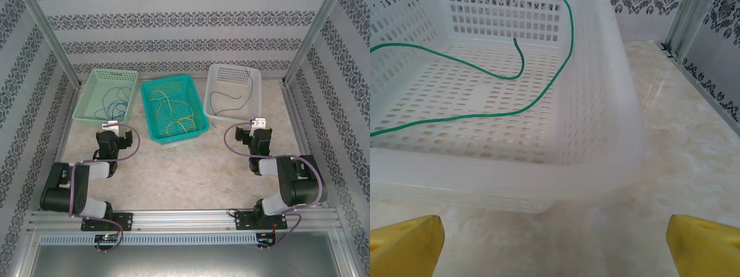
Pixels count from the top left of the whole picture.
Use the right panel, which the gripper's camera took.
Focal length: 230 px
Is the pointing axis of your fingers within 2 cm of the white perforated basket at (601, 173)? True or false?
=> false
